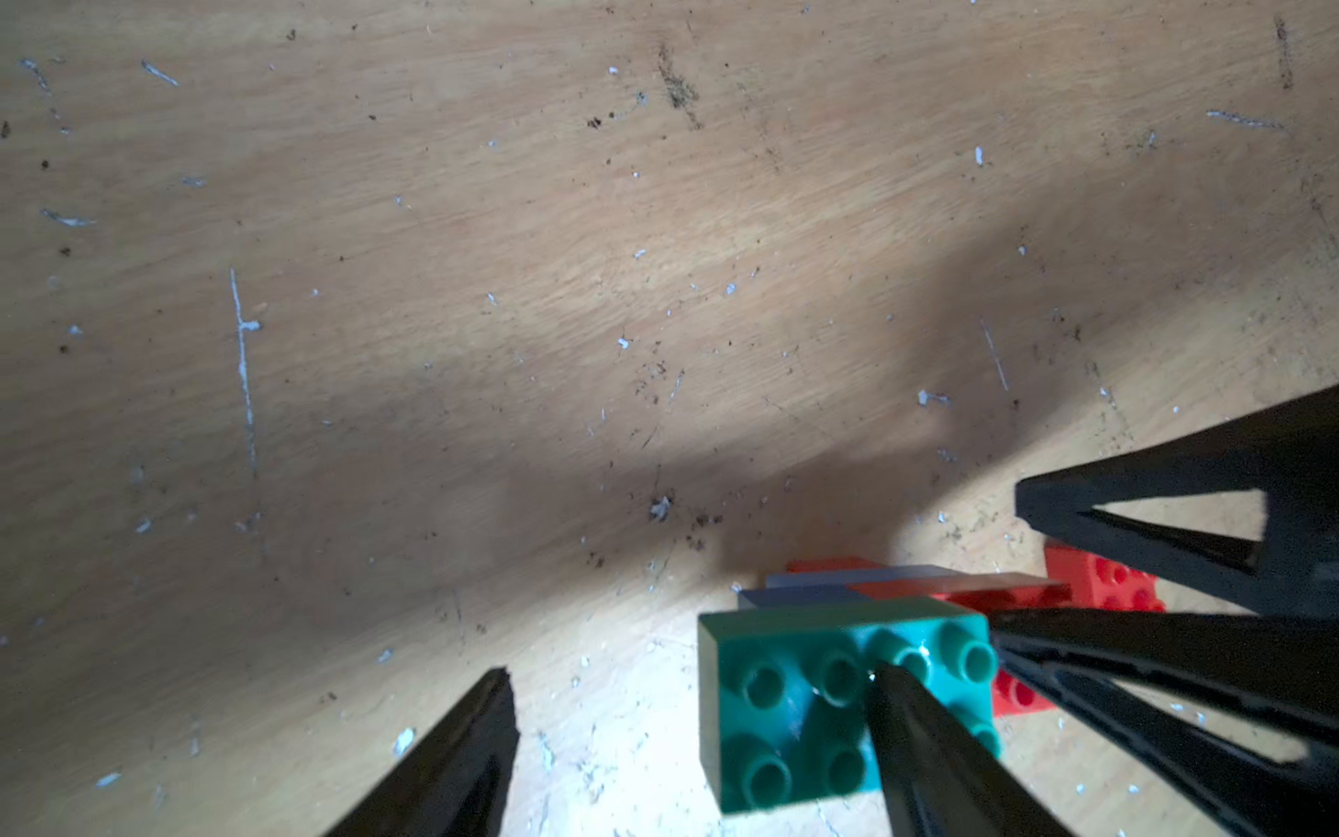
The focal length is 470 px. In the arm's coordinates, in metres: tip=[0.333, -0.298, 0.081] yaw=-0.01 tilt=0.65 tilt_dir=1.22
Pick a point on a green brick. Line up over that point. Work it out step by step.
Green brick: pixel (783, 660)
Where the gripper would land: (685, 689)
Offset right in the image: about 0.015 m
Offset up in the image: about 0.008 m
Image right, in the arm's axes = (cos(yaw), sin(yaw)) = (cos(-0.01), sin(-0.01)) = (1.000, -0.010)
Image up, in the arm's axes = (-sin(yaw), cos(yaw)) = (0.010, 1.000)
Move = offset right * image right + offset up * image up = 0.015 * (1.000, -0.010) + 0.008 * (0.010, 1.000) = (0.015, 0.008) m
Target = tip + move = (0.333, -0.298) + (0.015, 0.008) = (0.348, -0.290) m
Distance to move = sqrt(0.015^2 + 0.008^2) = 0.017 m
Lined up already (within 0.02 m)? 0.017 < 0.02, so yes
